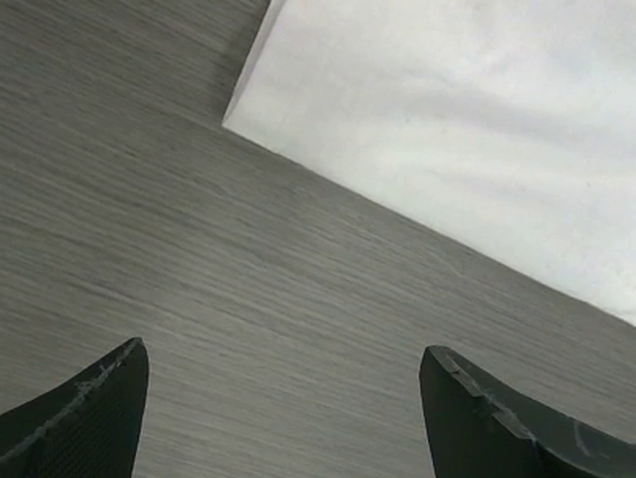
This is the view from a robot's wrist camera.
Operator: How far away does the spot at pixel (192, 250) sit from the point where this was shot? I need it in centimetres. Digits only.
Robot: 26.5
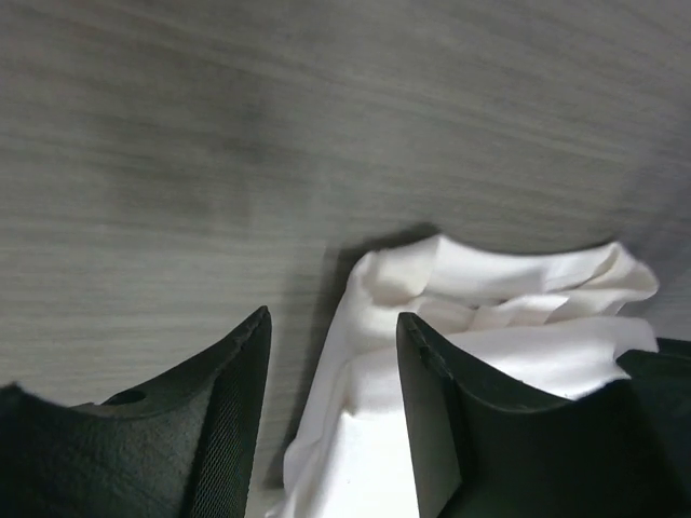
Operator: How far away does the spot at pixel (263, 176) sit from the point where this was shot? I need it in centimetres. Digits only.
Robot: 16.5
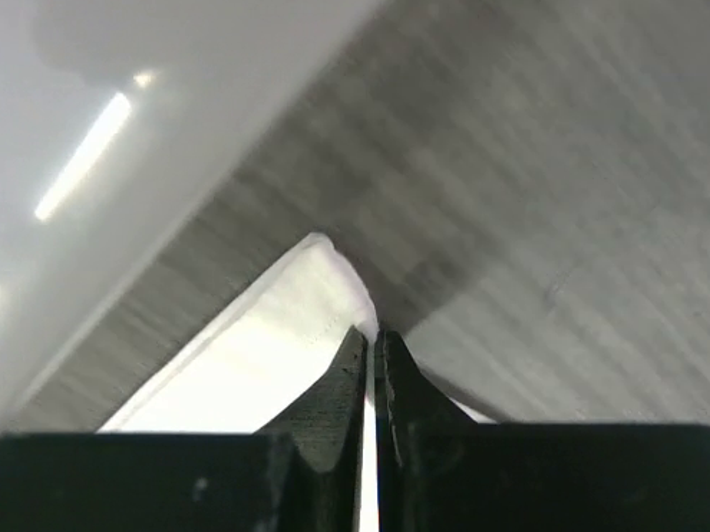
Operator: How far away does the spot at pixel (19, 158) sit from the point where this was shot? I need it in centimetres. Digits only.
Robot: 13.8
